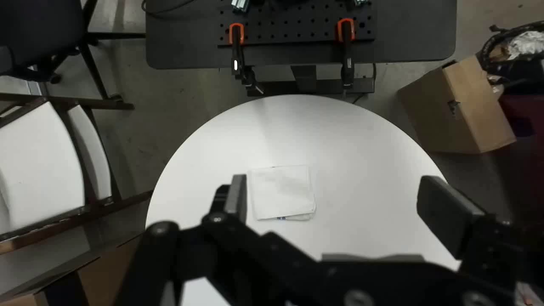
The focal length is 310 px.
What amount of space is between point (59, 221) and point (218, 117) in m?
0.940

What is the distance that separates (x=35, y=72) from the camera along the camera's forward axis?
1527 millimetres

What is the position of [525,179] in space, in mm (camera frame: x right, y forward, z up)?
(1093, 1355, -113)

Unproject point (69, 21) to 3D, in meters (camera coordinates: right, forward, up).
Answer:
(-0.892, 1.369, 0.580)

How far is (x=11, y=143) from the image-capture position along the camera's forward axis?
1272 mm

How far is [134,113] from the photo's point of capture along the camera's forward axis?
6.334 ft

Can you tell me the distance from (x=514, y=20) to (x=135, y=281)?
76.60 inches

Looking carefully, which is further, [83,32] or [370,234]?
[83,32]

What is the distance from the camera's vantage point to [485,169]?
4.839 feet

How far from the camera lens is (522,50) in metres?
0.890

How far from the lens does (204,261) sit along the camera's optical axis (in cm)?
11.4

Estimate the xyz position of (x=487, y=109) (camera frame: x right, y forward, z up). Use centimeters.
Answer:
(68.9, 100.6, 14.4)

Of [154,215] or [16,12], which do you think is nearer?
[154,215]

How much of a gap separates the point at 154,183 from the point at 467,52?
1.854 m

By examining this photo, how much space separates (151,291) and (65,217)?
145.6cm

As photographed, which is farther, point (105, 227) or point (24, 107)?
point (105, 227)

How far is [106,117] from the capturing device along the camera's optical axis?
1.966 m

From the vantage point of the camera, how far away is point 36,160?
1257 millimetres

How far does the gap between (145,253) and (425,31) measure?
2.475 ft

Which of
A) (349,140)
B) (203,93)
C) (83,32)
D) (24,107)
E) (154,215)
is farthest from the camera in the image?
(203,93)

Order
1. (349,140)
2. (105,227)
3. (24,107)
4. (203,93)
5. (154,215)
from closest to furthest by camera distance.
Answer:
(349,140), (154,215), (24,107), (203,93), (105,227)

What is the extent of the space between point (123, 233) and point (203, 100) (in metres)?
1.044

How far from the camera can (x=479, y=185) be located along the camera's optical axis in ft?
4.872
